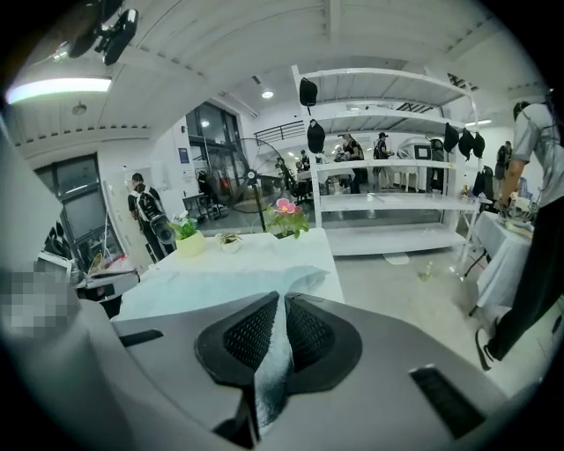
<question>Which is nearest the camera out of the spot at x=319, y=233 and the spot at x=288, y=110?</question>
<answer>spot at x=319, y=233</answer>
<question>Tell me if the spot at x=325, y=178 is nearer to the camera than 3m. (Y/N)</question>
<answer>Y</answer>
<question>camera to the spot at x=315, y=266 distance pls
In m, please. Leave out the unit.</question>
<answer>0.32</answer>
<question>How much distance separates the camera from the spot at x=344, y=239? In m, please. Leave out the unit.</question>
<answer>1.52</answer>
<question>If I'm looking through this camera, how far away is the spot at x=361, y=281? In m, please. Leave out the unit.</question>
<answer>1.10</answer>
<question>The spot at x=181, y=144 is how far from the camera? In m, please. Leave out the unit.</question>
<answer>2.68</answer>
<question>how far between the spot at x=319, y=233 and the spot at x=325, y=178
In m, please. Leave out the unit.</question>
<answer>1.73</answer>
